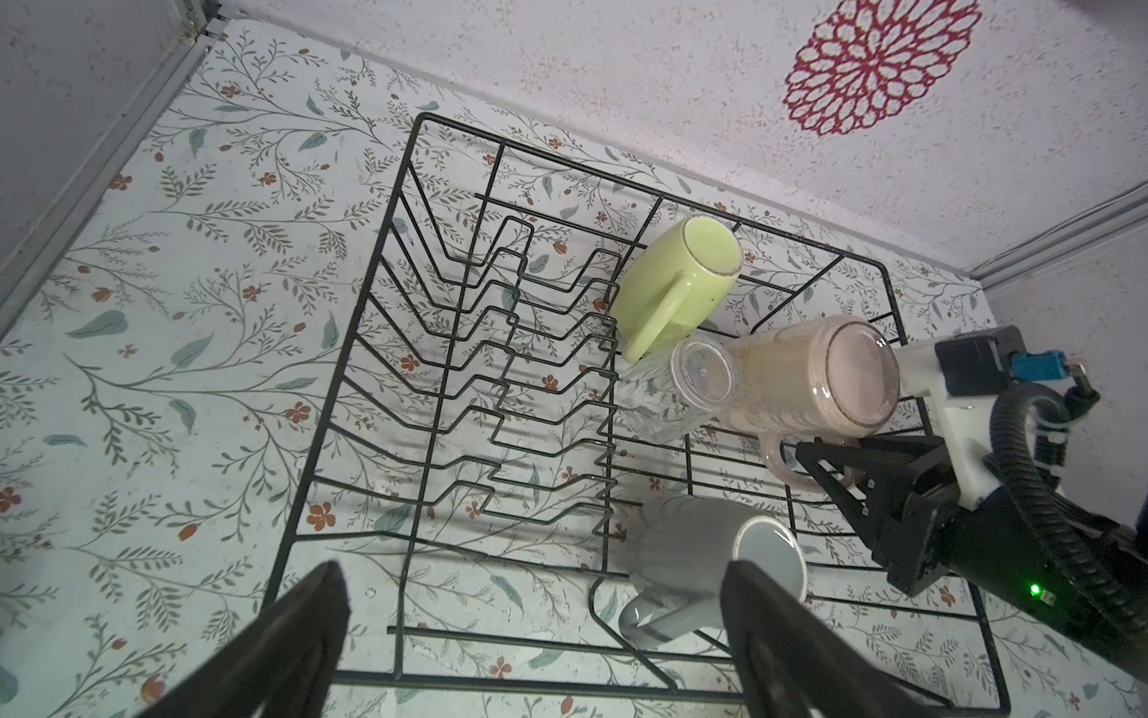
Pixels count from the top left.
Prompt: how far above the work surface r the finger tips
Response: To bring its tips level with the work surface, the hand must descend 23.1cm.

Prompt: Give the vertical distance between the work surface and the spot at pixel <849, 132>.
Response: Measured up from the work surface, the spot at pixel <849, 132> is at 9.1cm.

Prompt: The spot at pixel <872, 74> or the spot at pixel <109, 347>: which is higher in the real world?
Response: The one that's higher is the spot at pixel <872, 74>.

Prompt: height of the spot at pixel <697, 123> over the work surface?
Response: Measured up from the work surface, the spot at pixel <697, 123> is at 4.1cm.

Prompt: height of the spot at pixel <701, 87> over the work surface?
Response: The spot at pixel <701, 87> is 8.0cm above the work surface.

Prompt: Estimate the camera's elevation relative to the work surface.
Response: The camera is 33.4cm above the work surface.

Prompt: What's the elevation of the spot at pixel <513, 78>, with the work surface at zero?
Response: Measured up from the work surface, the spot at pixel <513, 78> is at 1.9cm.

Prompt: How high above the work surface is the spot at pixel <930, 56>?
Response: Relative to the work surface, the height of the spot at pixel <930, 56> is 18.1cm.

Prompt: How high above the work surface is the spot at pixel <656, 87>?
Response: Relative to the work surface, the height of the spot at pixel <656, 87> is 6.4cm.

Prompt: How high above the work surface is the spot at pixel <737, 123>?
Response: Measured up from the work surface, the spot at pixel <737, 123> is at 5.7cm.

